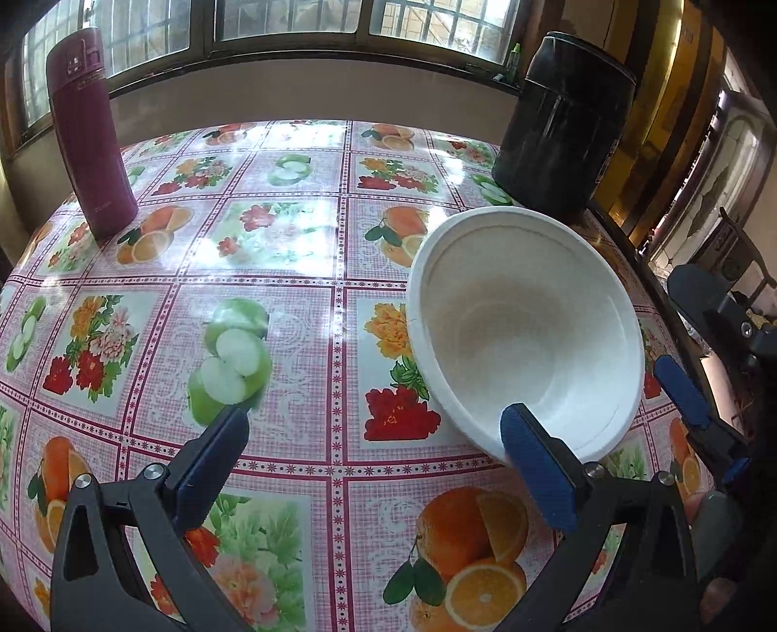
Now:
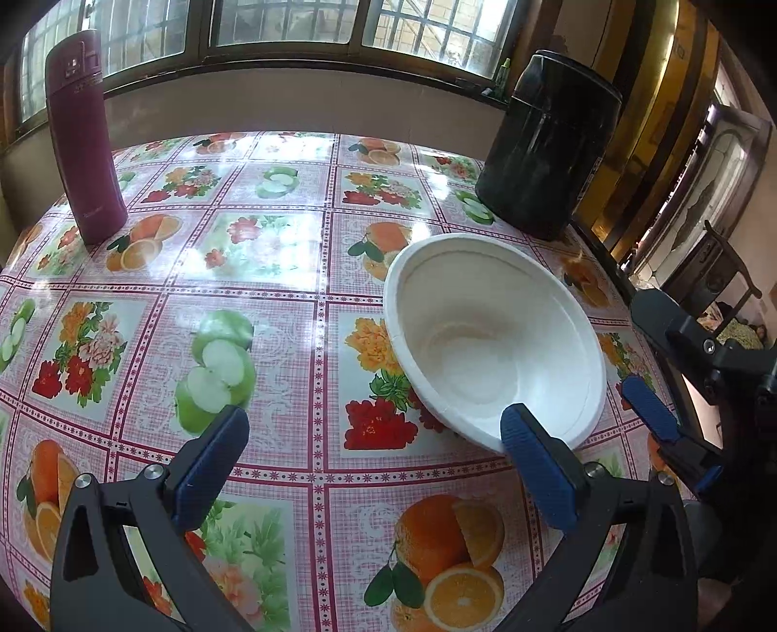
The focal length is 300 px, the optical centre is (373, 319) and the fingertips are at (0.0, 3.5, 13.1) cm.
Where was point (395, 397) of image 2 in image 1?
[417, 385]
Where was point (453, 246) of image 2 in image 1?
[488, 221]
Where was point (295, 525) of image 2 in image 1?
[312, 521]
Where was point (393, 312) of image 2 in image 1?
[416, 295]
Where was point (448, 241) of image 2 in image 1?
[484, 216]
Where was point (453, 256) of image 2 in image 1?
[488, 233]
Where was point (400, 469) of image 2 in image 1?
[423, 461]
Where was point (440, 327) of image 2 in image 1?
[470, 310]
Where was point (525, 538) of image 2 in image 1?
[549, 532]
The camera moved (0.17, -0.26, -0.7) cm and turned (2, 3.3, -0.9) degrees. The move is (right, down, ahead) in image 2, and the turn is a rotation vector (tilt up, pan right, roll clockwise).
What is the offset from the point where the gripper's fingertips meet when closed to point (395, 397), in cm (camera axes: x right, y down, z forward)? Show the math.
In image 1: (417, 385)
Lens distortion: small
With the camera's turn undone = (417, 385) rotated by (-2, -3.3, 0.9) degrees = (399, 396)
Shift in x = 399 - 395 = 4 px, too small to triangulate
Depth by eye ≈ 17.0 cm
Right of the camera ≈ 1.3 cm
Down from the camera ≈ 4.6 cm
From the fingertips = (right, down, depth) - fingertips = (1.3, 4.6, 17.0) - (0.0, 3.5, 13.1) = (1.3, 1.1, 3.9) cm
Between the fingers? no
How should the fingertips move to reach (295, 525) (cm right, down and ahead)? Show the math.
In image 1: (312, 521)
Lens distortion: too large to triangulate
Depth by eye ≈ 11.6 cm
Right of the camera ≈ -3.8 cm
Down from the camera ≈ 10.0 cm
From the fingertips = (right, down, depth) - fingertips = (-3.8, 10.0, 11.6) - (0.0, 3.5, 13.1) = (-3.8, 6.5, -1.5) cm
Between the fingers? no
